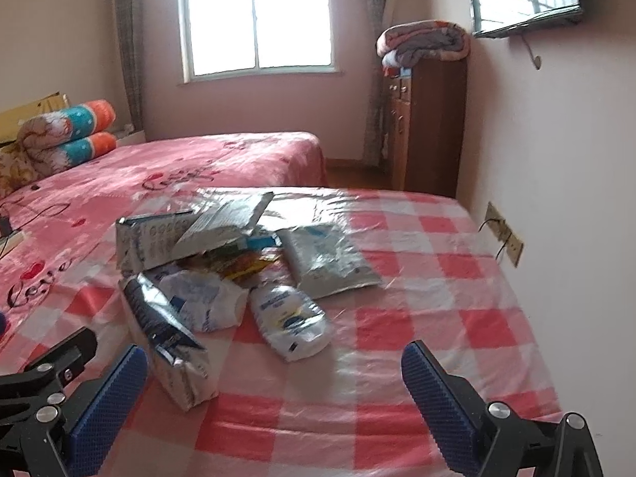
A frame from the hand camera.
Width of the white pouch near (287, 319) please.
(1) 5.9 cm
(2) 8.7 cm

1

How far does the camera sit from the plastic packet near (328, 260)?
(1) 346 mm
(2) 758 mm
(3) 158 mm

1

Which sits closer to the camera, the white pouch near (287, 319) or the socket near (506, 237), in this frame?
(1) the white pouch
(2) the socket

1

